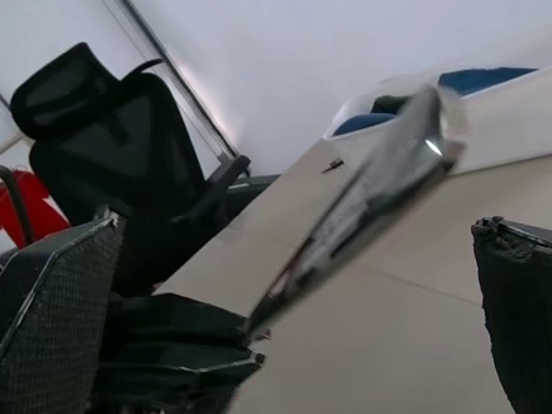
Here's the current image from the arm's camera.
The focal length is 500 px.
Operator: I need the actual distance from pixel (x=67, y=370) to pixel (x=543, y=114), not the on-screen one. Report lengths in centimetres.
Robot: 47 centimetres
Operator: I need the actual distance from pixel (x=498, y=78) to pixel (x=512, y=269), not the on-screen one. Report lengths in centimetres.
Robot: 48 centimetres
Operator: I need the actual distance from pixel (x=500, y=304) to pixel (x=496, y=90), not the on-screen one. Report lengths in centimetres.
Robot: 40 centimetres
Operator: distance from camera to pixel (x=496, y=90), in centimetres?
Robot: 44 centimetres
Operator: Camera distance of pixel (x=498, y=78), in centimetres?
Robot: 50 centimetres
Operator: Need depth of pixel (x=543, y=114) from the camera. Report lengths in centimetres.
Robot: 44 centimetres
Operator: Please compare pixel (x=512, y=269) and pixel (x=207, y=203) and say which is nearer to the camera.
Robot: pixel (x=512, y=269)
